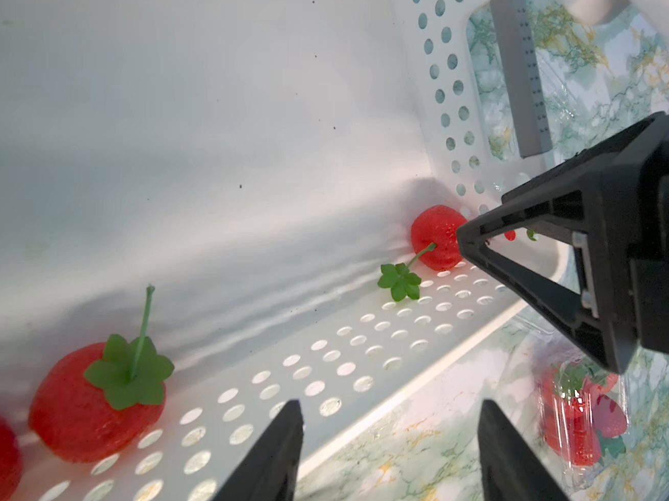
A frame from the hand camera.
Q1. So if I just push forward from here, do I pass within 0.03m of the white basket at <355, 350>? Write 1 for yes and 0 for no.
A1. 0

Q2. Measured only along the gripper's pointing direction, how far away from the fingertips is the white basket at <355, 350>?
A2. 6.2cm

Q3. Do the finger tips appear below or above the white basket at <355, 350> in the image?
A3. below

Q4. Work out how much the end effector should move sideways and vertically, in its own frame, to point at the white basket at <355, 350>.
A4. 1.3cm left; 3.8cm down

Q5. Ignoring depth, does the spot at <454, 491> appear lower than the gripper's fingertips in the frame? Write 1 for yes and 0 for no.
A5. 1

